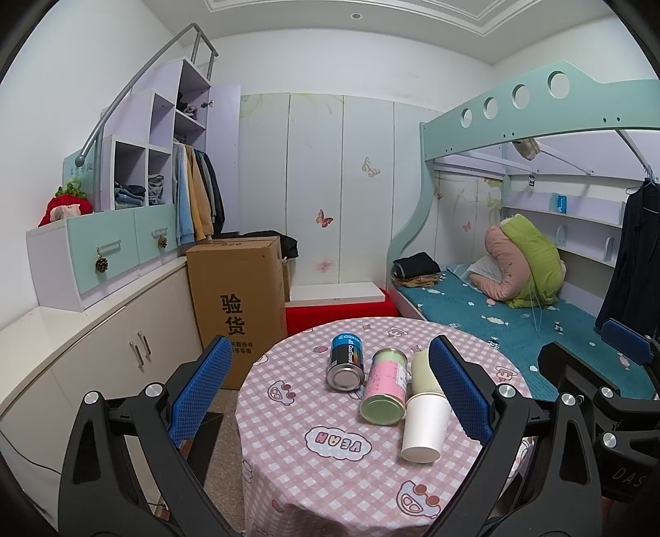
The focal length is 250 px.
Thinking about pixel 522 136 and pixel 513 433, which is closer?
pixel 513 433

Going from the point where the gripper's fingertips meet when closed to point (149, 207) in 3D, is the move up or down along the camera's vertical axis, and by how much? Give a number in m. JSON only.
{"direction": "up", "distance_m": 0.298}

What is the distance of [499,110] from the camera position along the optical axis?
844 millimetres

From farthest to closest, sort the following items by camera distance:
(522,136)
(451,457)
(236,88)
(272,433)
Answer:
1. (236,88)
2. (522,136)
3. (272,433)
4. (451,457)

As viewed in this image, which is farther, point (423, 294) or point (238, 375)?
point (423, 294)

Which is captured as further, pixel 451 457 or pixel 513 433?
pixel 451 457

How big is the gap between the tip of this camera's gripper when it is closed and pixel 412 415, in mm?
262

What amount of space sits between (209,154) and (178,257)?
0.807 meters

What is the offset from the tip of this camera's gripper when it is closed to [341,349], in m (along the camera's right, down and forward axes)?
(0.020, 0.118, 0.317)

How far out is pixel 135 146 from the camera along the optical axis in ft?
2.466

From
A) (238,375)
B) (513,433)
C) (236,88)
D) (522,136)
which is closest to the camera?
(513,433)

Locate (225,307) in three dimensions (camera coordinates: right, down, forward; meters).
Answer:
(-0.520, 0.206, 1.161)

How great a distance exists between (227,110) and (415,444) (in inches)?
78.78

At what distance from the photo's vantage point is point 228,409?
3.697ft

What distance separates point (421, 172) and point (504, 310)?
1189mm

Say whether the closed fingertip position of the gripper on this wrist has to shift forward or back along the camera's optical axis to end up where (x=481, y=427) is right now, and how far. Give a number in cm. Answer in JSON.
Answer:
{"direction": "back", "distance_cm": 7.3}

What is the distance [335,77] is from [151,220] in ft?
5.406

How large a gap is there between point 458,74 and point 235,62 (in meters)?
1.965

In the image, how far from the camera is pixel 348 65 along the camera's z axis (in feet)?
5.085

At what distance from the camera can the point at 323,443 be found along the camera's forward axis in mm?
303

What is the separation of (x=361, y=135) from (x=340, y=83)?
0.480 metres

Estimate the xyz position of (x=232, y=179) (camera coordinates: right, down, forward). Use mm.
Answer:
(-690, -609, 1608)

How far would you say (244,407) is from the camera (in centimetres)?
36.6

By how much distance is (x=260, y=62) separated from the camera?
1.457 m

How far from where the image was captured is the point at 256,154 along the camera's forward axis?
1.654 metres

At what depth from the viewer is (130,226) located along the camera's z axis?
0.765m

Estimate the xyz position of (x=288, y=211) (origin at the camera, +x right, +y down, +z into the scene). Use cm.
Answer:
(-30.7, -39.3, 178.9)
